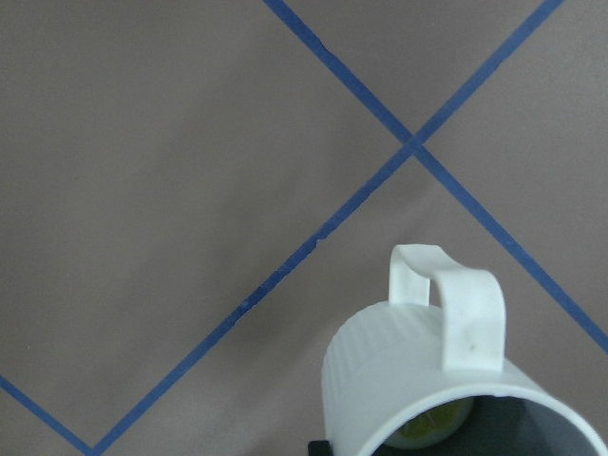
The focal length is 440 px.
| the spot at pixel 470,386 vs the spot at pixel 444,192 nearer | the spot at pixel 470,386 |
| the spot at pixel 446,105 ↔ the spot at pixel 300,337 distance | 216 mm |
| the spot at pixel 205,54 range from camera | 325 mm |
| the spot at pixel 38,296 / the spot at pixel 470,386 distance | 362 mm |
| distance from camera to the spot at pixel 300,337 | 370 mm |
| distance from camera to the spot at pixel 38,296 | 371 mm |
